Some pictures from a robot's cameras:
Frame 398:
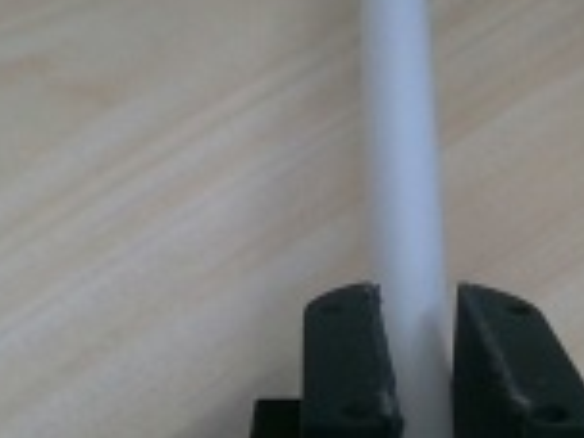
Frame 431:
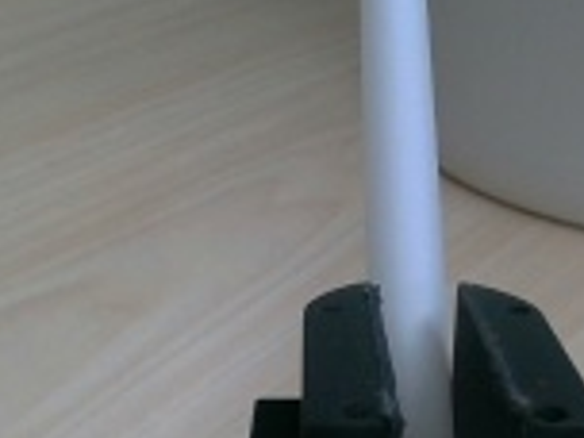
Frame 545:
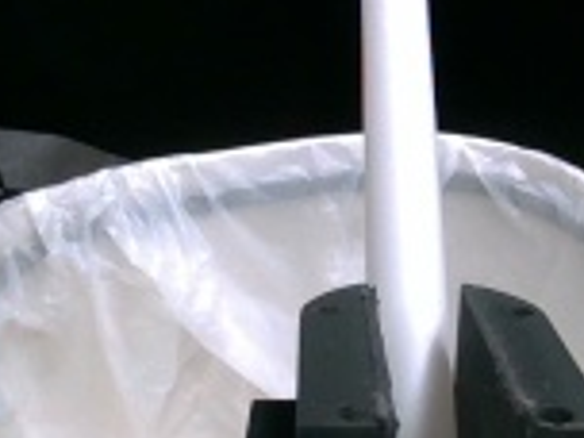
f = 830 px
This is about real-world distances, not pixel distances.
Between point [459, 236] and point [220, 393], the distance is 10.4cm.
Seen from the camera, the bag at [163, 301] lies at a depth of 27.2cm.
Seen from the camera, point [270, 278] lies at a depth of 28.8cm.
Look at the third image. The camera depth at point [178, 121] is 125.3cm.
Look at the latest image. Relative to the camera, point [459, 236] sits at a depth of 29.1cm.
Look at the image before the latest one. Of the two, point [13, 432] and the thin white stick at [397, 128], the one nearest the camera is the thin white stick at [397, 128].
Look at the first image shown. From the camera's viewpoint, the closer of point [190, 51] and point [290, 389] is point [290, 389].
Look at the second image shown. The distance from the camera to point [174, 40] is 34.6cm.
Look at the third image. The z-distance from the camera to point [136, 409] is 28.5cm.
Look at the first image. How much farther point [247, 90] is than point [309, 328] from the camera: 8.5cm.
